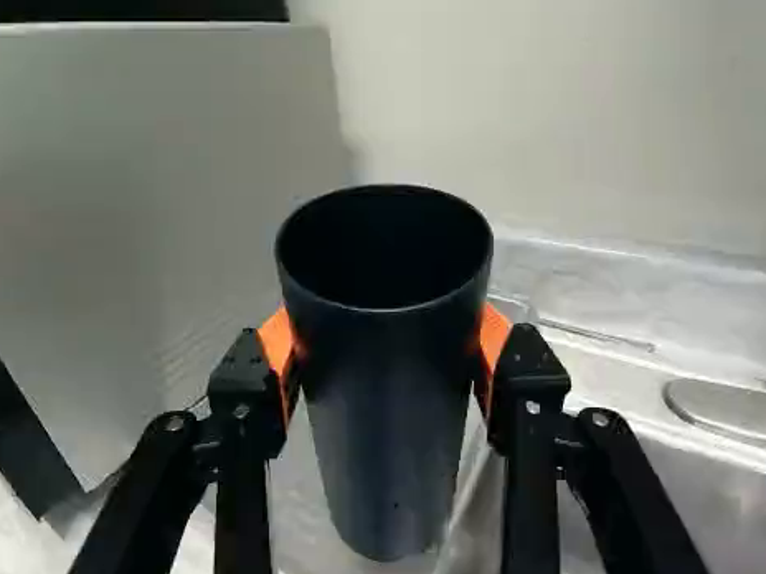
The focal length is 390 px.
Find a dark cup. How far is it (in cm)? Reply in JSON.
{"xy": [377, 444], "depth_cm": 12.5}
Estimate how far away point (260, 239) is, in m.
0.37
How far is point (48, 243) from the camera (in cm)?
22.9
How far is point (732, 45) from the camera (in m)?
0.31
